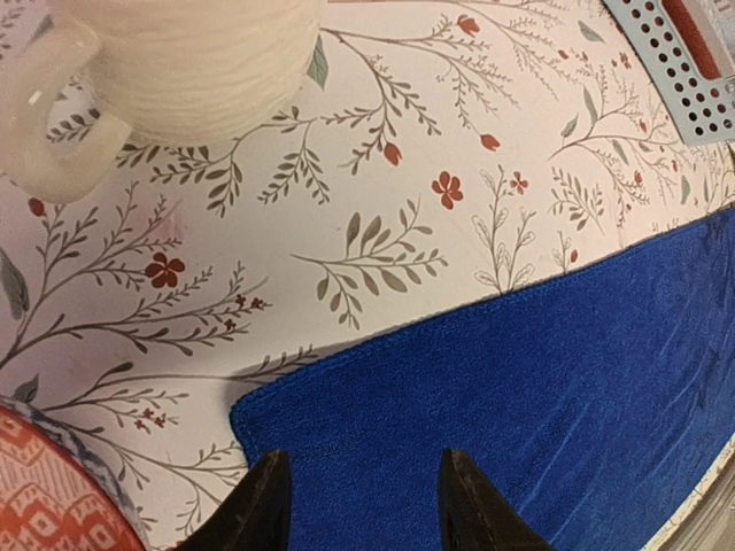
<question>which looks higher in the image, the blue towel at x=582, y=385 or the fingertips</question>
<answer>the blue towel at x=582, y=385</answer>
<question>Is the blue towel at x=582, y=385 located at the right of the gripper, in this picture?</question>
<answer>yep</answer>
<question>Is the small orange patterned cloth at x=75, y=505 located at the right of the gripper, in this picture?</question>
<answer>nope</answer>
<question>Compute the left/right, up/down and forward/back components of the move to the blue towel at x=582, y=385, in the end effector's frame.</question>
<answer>right by 5.1 inches, down by 2.4 inches and forward by 3.5 inches</answer>
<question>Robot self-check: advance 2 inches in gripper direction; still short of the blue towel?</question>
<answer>yep</answer>
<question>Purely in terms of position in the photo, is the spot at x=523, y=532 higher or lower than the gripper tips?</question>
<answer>lower</answer>
